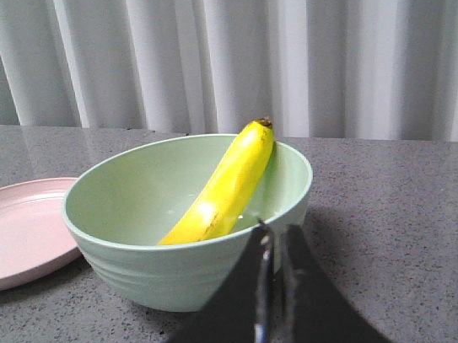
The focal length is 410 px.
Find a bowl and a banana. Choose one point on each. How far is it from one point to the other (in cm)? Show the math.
Bowl: pixel (126, 201), depth: about 38.6 cm
Banana: pixel (212, 214), depth: about 34.7 cm
Gap in the image plane: about 8.6 cm
Depth gap = 38.6 - 34.7 = 3.9 cm
Straight-line distance = sqrt(gap in the image plane^2 + depth gap^2) = sqrt(8.6^2 + 3.9^2) = 9.4 cm
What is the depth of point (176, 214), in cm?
41.5
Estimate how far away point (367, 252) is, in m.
0.390
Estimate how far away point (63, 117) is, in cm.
84.1
